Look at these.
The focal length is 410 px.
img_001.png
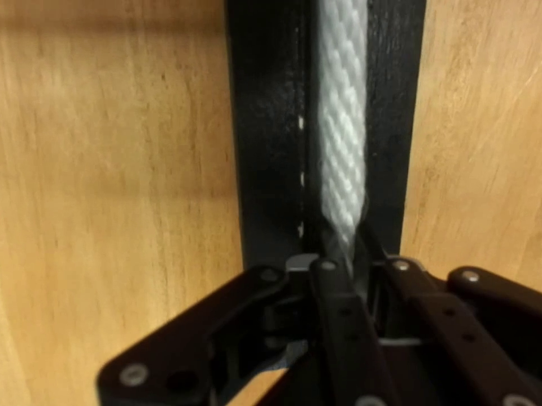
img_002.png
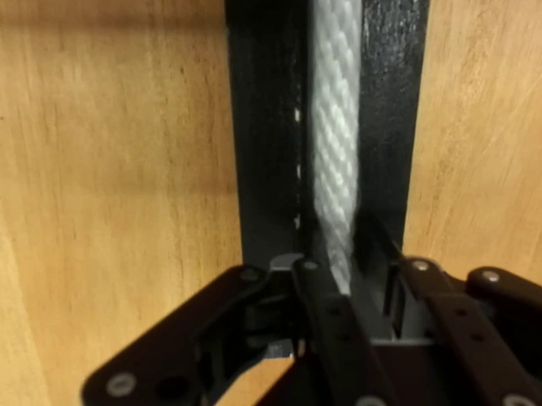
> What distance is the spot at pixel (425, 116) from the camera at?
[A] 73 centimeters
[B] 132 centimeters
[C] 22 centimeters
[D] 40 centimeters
[C]
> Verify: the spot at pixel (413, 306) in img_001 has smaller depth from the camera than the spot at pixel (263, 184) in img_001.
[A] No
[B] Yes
[B]
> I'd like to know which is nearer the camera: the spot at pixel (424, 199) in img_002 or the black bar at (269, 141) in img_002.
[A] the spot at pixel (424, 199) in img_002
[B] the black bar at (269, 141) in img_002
[B]
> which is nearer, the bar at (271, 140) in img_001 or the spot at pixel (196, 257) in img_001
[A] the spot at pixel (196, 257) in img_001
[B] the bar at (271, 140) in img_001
[B]
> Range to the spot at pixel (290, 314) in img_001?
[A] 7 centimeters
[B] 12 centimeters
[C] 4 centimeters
[B]
